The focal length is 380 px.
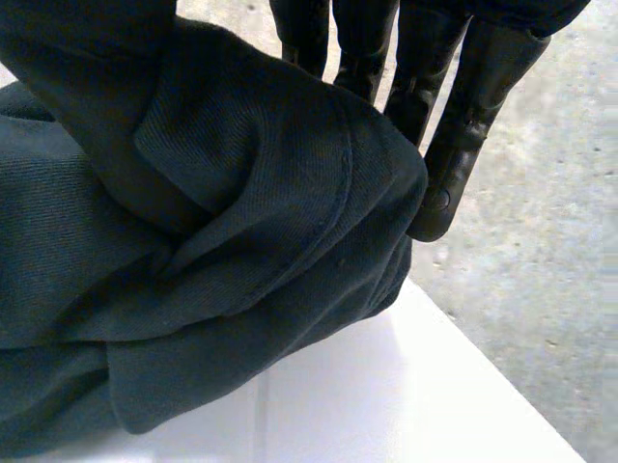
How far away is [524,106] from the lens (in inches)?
18.84

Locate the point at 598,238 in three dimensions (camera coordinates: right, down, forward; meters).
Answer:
(0.411, 0.015, 0.529)

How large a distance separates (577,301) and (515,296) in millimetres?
98

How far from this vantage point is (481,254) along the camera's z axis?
1.714 ft

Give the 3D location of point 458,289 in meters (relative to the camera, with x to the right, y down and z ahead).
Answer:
(0.214, 0.086, 0.532)

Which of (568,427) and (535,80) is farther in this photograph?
(568,427)

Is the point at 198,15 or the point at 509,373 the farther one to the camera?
the point at 509,373

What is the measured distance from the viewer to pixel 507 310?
54.5 centimetres

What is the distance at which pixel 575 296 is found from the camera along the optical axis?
548 mm

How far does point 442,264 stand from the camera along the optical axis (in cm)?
52.2

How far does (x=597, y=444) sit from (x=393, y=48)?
0.69 metres

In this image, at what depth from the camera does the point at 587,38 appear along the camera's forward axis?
0.46 m

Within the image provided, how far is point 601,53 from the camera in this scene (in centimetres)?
46.9

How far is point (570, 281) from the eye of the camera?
0.54m

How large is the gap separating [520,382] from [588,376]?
10.8 centimetres

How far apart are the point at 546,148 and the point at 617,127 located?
9.7 centimetres

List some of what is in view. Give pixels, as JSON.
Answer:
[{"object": "dark garment", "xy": [242, 213]}]
